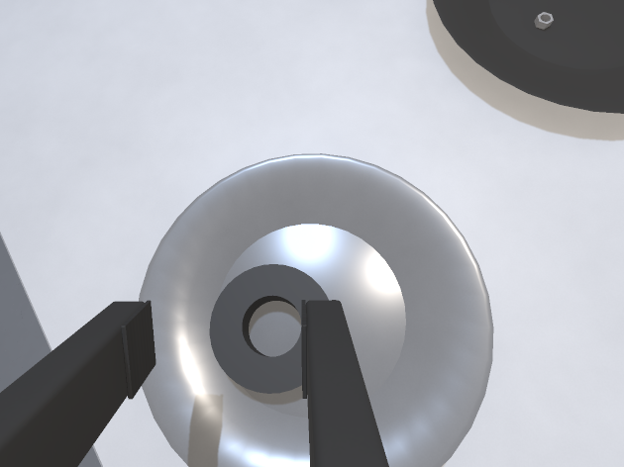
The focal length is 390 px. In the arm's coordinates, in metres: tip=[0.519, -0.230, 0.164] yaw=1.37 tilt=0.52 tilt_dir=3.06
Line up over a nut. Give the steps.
Nut: at (545, 18)
Spot straight below the gripper: (267, 344)
Error right in the picture ~ 0.198 m
Error up in the picture ~ 0.223 m
Picture right, in the arm's axes = (cos(yaw), sin(yaw)) = (cos(1.37), sin(1.37)) = (0.199, 0.980)
Picture up, in the arm's axes = (-sin(yaw), cos(yaw)) = (-0.980, 0.199)
Move = error right * picture right + error up * picture up = 0.198 * (0.199, 0.980) + 0.223 * (-0.980, 0.199) = (-0.179, 0.238) m
Target = tip + move = (0.519, -0.230) + (-0.179, 0.238) = (0.340, 0.008) m
Distance to move = sqrt((-0.179)**2 + 0.238**2) = 0.298 m
Lined up already (within 0.02 m)? 0.298 >= 0.02, so no
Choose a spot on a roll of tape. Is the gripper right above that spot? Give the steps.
Roll of tape: at (238, 320)
Spot straight below the gripper: (267, 344)
Error right in the picture ~ -0.013 m
Error up in the picture ~ 0.012 m
Picture right, in the arm's axes = (cos(yaw), sin(yaw)) = (cos(1.37), sin(1.37)) = (0.199, 0.980)
Picture up, in the arm's axes = (-sin(yaw), cos(yaw)) = (-0.980, 0.199)
Move = error right * picture right + error up * picture up = -0.013 * (0.199, 0.980) + 0.012 * (-0.980, 0.199) = (-0.014, -0.010) m
Target = tip + move = (0.519, -0.230) + (-0.014, -0.010) = (0.505, -0.240) m
Distance to move = sqrt((-0.014)**2 + (-0.010)**2) = 0.017 m
Lined up (within 0.02 m)? 0.017 < 0.02, so yes
